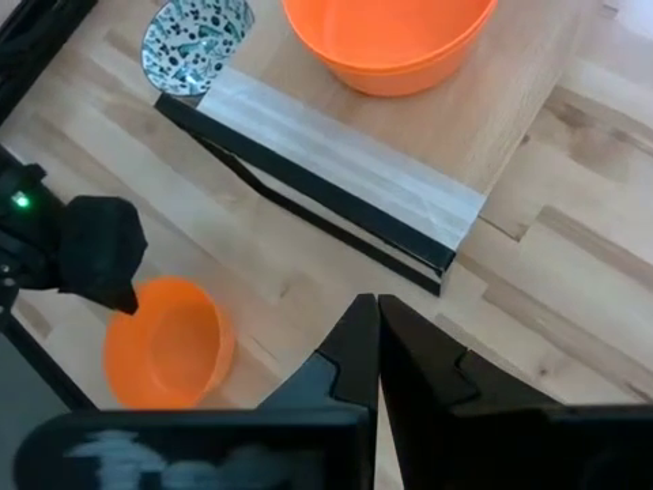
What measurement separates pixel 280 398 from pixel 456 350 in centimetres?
3.2

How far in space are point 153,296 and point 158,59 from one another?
0.242m

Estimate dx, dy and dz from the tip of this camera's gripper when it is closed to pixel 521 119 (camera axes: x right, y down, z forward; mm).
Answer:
(98, -91, 143)

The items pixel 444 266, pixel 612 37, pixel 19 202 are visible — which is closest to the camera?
pixel 444 266

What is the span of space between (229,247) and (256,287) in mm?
51

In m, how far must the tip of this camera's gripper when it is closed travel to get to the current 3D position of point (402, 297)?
0.292

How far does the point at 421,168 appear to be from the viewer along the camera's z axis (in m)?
0.260

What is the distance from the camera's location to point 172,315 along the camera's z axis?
44.1 cm

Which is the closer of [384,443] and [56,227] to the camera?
[56,227]

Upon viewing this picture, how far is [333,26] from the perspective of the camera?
0.905ft

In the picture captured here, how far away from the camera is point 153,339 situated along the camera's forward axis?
1.444ft

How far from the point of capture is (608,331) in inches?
13.67

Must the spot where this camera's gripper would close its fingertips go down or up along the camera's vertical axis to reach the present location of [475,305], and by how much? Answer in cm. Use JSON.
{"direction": "down", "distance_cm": 3.4}

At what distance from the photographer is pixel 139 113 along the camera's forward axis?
0.505 meters

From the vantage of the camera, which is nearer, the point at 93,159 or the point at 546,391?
the point at 546,391

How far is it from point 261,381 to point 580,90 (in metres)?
0.392

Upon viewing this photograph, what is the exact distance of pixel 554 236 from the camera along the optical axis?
1.218ft

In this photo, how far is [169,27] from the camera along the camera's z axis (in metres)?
0.463

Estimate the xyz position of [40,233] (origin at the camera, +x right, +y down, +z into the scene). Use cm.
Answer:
(-19.5, -0.8, 30.7)

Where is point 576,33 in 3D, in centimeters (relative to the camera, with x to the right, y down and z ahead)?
(14.7, -12.5, 25.3)

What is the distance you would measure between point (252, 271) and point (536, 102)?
0.943 ft

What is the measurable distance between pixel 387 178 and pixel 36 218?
23.8 centimetres

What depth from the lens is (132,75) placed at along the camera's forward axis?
1.696 ft

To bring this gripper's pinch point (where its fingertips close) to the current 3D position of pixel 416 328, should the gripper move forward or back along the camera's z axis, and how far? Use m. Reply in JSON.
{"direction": "back", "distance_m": 0.024}

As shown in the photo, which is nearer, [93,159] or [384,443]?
[384,443]

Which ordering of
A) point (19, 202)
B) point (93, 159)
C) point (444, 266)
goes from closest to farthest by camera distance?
point (444, 266)
point (19, 202)
point (93, 159)

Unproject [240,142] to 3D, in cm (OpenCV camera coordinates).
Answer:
(-5.0, -5.9, 25.7)
